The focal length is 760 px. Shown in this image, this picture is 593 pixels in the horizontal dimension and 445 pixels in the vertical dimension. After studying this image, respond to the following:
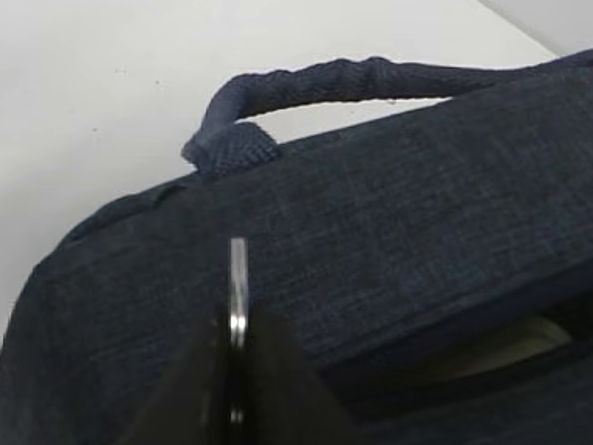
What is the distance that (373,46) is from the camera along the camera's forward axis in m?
0.499

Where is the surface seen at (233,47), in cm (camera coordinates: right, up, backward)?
(-3.9, 10.8, -47.0)

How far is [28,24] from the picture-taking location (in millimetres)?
450

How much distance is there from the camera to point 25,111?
1.350 ft

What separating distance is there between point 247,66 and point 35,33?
0.128 metres

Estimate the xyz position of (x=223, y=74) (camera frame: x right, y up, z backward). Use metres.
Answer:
(-0.043, 0.089, -0.454)

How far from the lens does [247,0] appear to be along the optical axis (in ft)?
1.637

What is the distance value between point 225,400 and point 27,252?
0.293 m

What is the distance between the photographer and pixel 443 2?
21.35 inches

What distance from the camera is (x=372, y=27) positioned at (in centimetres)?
51.1

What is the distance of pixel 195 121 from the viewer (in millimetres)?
427

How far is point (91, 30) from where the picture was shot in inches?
17.91

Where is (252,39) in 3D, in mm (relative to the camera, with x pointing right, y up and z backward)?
(-28, 114, -477)

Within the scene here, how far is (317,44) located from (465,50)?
0.101 metres

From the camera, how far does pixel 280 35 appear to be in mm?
486

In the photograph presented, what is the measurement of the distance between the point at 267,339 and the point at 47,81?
14.17 inches
